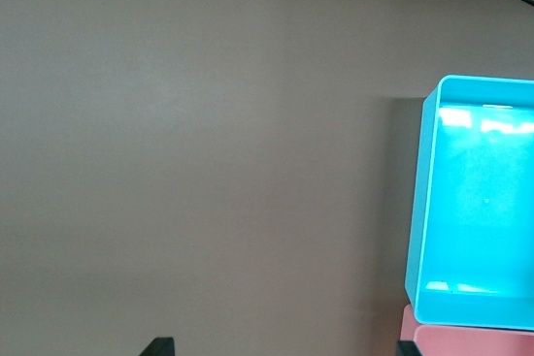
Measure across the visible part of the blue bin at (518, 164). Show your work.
Real size ≈ 31.6 cm
Edges: (505, 327), (523, 81)
Apparent size = sqrt((523 - 505)^2 + (327 - 81)^2) = 247 px
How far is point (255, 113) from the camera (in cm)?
56.5
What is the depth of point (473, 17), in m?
0.543
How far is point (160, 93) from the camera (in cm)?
56.3
